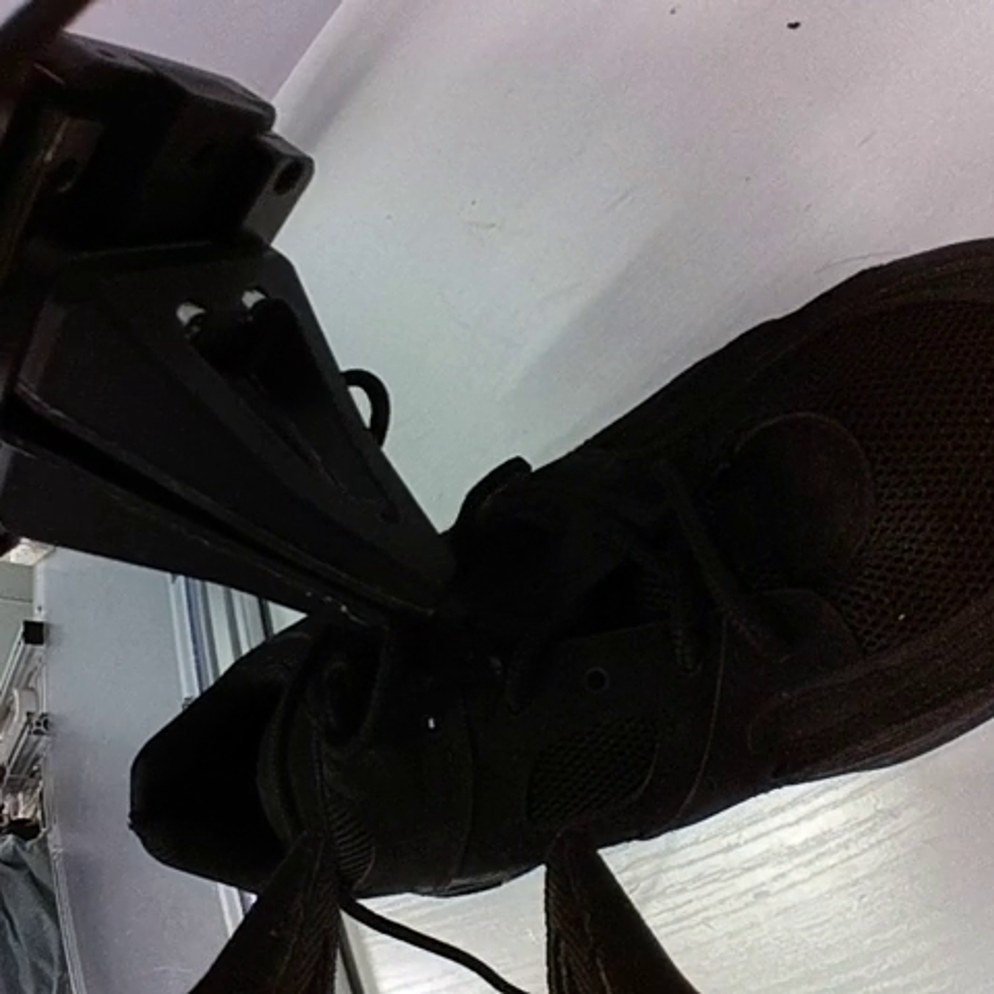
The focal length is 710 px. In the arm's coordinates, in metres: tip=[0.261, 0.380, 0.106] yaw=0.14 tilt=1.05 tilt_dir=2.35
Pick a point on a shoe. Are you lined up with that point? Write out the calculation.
Shoe: at (833, 549)
Spot straight below the gripper: (607, 820)
Offset right in the image ~ 0.046 m
Offset up in the image ~ 0.043 m
Image right, in the arm's axes = (cos(yaw), sin(yaw)) = (cos(0.14), sin(0.14)) = (0.990, 0.140)
Image up, in the arm's axes = (-sin(yaw), cos(yaw)) = (-0.140, 0.990)
Move = offset right * image right + offset up * image up = 0.046 * (0.990, 0.140) + 0.043 * (-0.140, 0.990) = (0.040, 0.049) m
New position = tip + move = (0.261, 0.380) + (0.040, 0.049) = (0.301, 0.429) m
Length of the move = sqrt(0.040**2 + 0.049**2) = 0.063 m
Lined up (within 0.02 m)? 0.063 >= 0.02, so no
